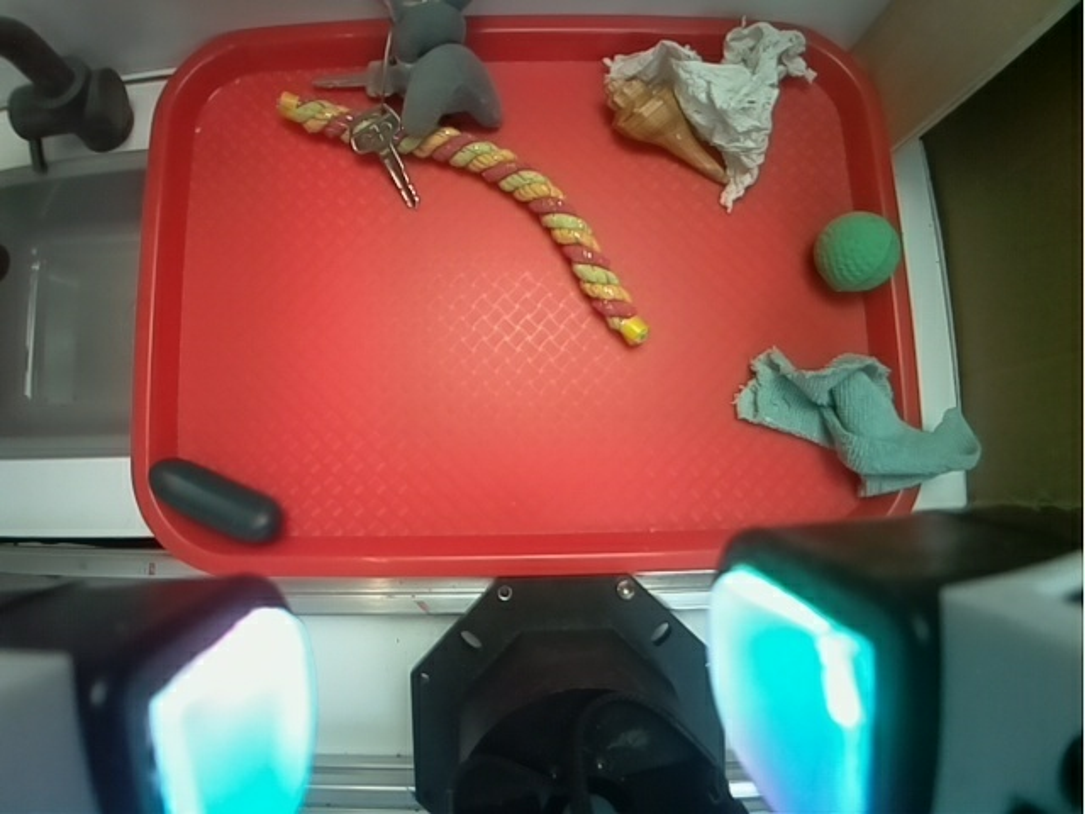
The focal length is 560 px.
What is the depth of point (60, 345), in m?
0.300
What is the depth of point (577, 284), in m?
0.303
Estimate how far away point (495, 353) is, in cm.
29.9
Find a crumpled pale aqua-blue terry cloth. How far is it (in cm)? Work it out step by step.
Pixel: (856, 421)
Endpoints: (755, 360), (947, 472)
Size in the image = √((947 - 755)² + (472 - 360)²) = 222 px
Physical size ≈ 11.3 cm
Distance = focal length · physical size / size in the image = 560 · 11.3 / 222 = 28.5 cm
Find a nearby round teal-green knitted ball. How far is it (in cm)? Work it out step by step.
Pixel: (856, 251)
Endpoints: (812, 251), (901, 251)
Size in the image = 901 - 812 = 89 px
Physical size ≈ 4.2 cm
Distance = focal length · physical size / size in the image = 560 · 4.2 / 89 = 26.4 cm
